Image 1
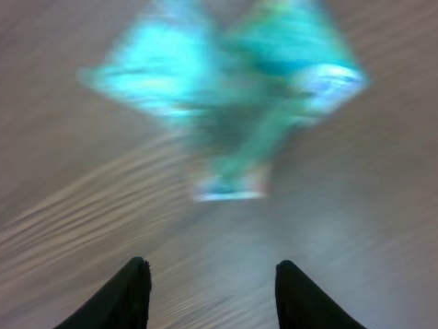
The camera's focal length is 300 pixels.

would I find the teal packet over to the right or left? right
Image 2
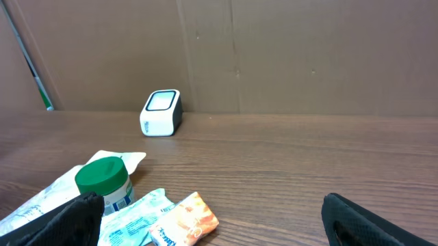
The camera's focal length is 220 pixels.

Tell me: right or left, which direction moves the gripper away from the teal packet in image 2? right
